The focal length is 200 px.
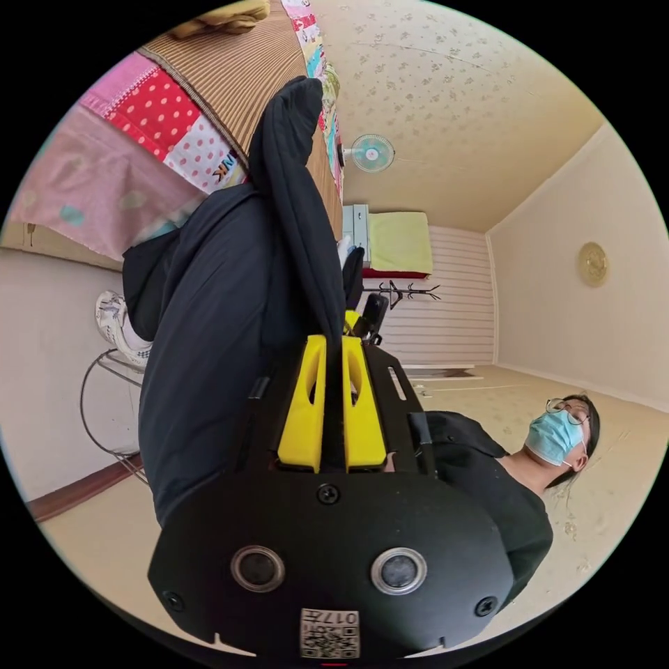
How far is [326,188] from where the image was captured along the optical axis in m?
0.889

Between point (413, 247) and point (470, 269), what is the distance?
1165mm

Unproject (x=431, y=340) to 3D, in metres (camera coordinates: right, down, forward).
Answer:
(1.436, -0.033, 2.818)

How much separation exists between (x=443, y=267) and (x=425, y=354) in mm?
1425

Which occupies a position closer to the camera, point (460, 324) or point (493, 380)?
point (493, 380)

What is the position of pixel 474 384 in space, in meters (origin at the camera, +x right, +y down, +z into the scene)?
(1.410, 0.432, 1.723)

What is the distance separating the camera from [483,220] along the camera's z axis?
225.3 cm

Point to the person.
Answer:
(488, 474)

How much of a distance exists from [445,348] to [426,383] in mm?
1288

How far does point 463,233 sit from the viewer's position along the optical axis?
2.661 metres

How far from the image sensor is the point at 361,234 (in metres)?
2.394

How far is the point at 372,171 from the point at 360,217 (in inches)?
39.19

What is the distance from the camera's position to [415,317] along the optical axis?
9.234 ft

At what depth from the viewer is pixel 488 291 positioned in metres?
2.699

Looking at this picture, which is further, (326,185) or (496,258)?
(496,258)

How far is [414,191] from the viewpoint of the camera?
6.565ft

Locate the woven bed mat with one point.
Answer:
(224, 77)

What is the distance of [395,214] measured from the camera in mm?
2444

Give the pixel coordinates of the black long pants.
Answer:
(229, 335)

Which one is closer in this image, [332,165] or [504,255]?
[332,165]

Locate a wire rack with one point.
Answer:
(116, 359)
